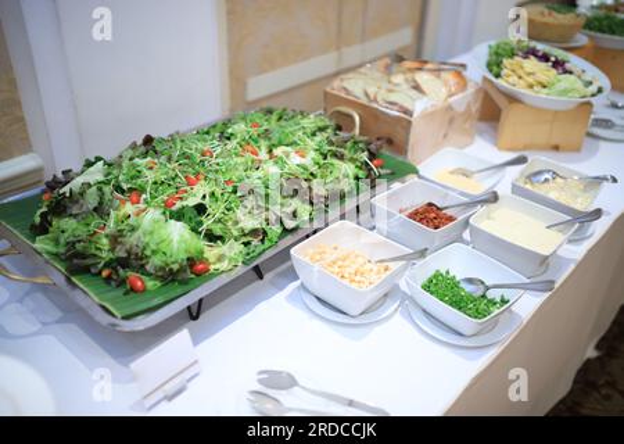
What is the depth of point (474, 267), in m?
1.06
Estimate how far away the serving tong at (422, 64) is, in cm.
170.1
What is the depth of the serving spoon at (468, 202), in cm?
120.5
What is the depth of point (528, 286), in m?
1.03
